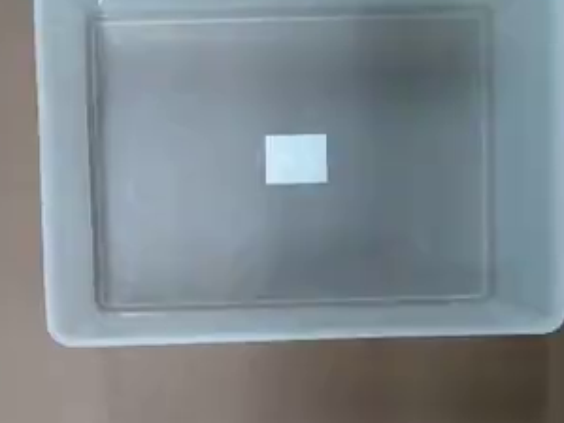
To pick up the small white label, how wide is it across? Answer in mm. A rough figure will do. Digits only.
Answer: 44
